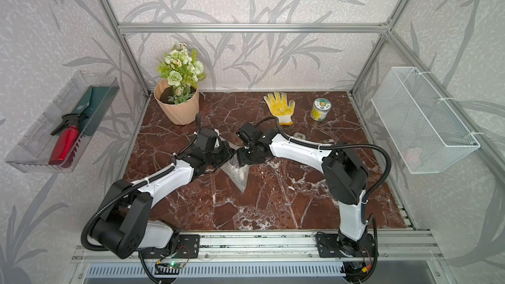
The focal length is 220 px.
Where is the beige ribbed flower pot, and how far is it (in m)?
(185, 114), 0.983 m
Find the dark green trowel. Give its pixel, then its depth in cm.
(92, 104), 73.6 cm
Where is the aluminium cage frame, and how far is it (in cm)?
(124, 29), 94.9 cm
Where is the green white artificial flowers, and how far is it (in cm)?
(180, 66), 91.7 cm
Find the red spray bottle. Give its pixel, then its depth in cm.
(61, 154), 57.3 cm
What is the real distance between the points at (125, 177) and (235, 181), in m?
0.473
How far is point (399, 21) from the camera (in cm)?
91.8
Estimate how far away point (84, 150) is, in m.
0.626
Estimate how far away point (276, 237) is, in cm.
78.4
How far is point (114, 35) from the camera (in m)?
0.961
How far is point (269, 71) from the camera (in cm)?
117.6
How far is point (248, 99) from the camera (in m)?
1.199
